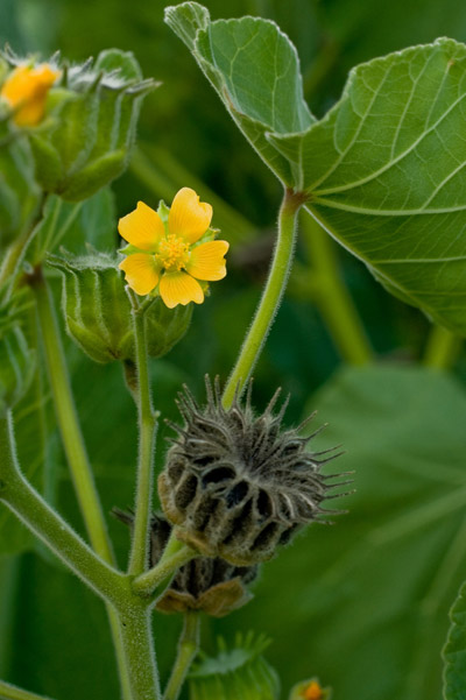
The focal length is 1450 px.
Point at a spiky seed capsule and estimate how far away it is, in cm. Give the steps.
Pixel: (240, 480)
Edges: (179, 394), (289, 538)
Size in the image = √((289 − 179)² + (538 − 394)²) = 181 px
Physical size ≈ 2.5 cm
Distance from the camera = focal length × physical size / size in the image = 1450 × 2.5 / 181 = 20.0 cm
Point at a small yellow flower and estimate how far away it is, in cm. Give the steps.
Pixel: (173, 250)
Edges: (175, 196), (179, 303)
Size in the image = √((179 − 175)² + (303 − 196)²) = 107 px
Physical size ≈ 1.5 cm
Distance from the camera = focal length × physical size / size in the image = 1450 × 1.5 / 107 = 20.3 cm
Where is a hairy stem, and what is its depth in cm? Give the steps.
Pixel: (142, 446)
Edges: (133, 295), (138, 574)
Size in the image = √((138 − 133)² + (574 − 295)²) = 279 px
Physical size ≈ 4.0 cm
Distance from the camera = focal length × physical size / size in the image = 1450 × 4.0 / 279 = 20.8 cm
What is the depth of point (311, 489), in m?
0.199
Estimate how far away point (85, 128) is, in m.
0.196
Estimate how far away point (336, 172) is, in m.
0.227
